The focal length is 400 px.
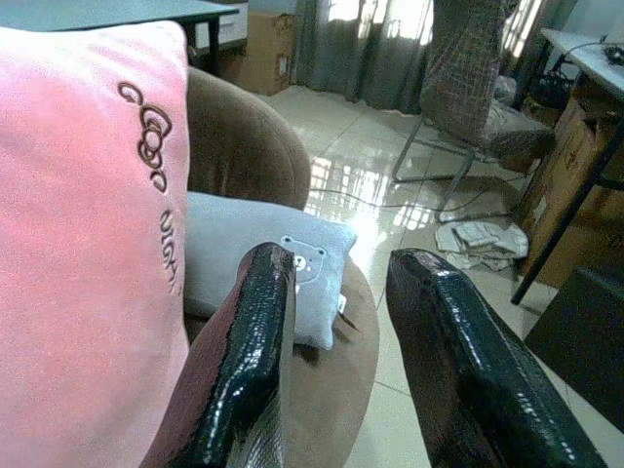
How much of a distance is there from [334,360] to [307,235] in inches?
7.26

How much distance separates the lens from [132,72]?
0.24 metres

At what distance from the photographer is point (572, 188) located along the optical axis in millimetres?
1198

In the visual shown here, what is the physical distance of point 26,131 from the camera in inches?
7.29

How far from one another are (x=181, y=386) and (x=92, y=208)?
182 mm

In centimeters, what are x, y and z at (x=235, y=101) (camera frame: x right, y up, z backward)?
(-14.8, 24.2, -76.1)

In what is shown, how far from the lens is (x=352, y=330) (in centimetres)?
62.2

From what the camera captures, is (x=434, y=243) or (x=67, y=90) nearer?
(x=67, y=90)

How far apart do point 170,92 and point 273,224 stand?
32.6cm

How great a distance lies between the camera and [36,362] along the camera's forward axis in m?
0.19

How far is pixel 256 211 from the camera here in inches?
23.74

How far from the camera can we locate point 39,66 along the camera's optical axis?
19.5cm

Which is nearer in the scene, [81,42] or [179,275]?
[81,42]

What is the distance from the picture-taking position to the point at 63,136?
0.20 meters

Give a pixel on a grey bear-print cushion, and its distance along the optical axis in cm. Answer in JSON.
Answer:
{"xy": [222, 244], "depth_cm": 54.0}

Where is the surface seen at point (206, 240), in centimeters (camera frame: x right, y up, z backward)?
(-14.6, -1.6, -54.4)

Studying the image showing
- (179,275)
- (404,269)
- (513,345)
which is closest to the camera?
(513,345)

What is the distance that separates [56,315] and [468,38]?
143.4cm
